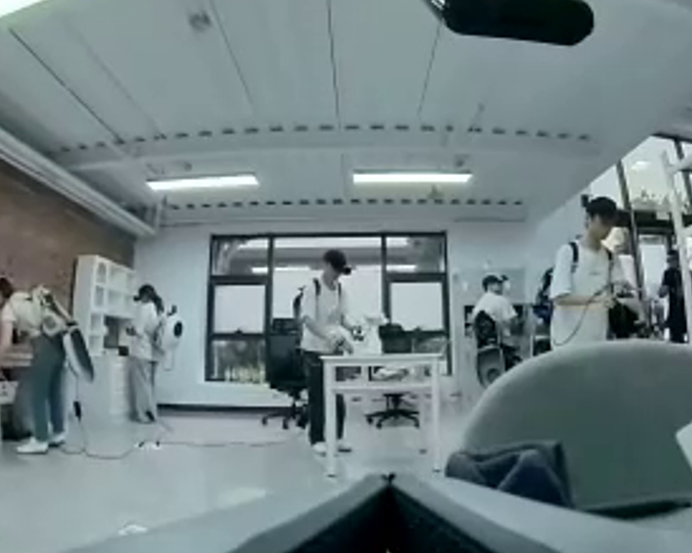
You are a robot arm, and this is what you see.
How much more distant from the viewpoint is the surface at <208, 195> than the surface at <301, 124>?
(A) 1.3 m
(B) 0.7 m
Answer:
(A)
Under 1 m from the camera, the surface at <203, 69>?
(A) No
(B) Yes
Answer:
(A)
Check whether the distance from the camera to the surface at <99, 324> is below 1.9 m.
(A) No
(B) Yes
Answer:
(A)
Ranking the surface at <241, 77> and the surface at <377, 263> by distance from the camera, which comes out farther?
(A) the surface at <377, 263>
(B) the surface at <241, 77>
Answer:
(A)
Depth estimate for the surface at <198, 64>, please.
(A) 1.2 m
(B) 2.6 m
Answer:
(B)
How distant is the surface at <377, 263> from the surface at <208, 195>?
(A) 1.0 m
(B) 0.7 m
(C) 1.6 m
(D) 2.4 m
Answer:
(D)
